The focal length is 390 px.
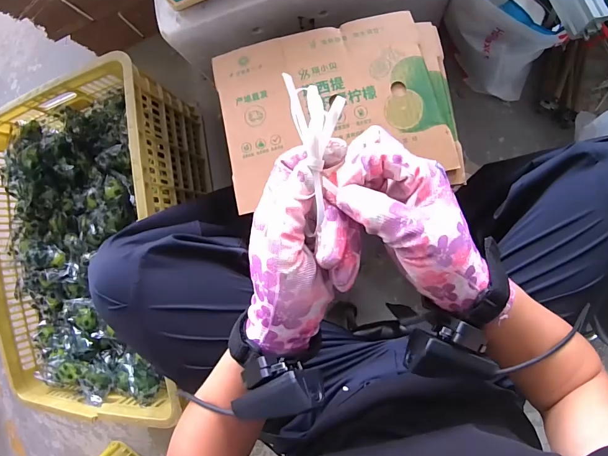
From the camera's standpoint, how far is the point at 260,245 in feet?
0.815

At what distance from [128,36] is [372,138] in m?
0.821

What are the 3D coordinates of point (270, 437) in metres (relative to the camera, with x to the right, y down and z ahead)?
(-0.033, 0.253, 0.412)

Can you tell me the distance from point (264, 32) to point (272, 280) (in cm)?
50.0

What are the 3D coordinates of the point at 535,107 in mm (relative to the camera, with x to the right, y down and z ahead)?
(564, -275, 767)

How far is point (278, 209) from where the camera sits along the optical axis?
241 millimetres

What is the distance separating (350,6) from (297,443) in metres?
0.649

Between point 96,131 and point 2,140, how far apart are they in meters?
0.237

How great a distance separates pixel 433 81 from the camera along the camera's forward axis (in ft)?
1.483

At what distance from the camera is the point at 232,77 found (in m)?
0.481

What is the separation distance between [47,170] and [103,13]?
14.96 inches

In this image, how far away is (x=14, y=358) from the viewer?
0.600m

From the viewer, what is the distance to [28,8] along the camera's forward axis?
51.9 centimetres

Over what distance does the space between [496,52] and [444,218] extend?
58.2 centimetres

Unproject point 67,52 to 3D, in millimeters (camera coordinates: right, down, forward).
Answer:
(-705, -532, 911)

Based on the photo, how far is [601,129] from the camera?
1.732 ft

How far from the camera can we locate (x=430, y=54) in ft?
1.487

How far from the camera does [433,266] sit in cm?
23.0
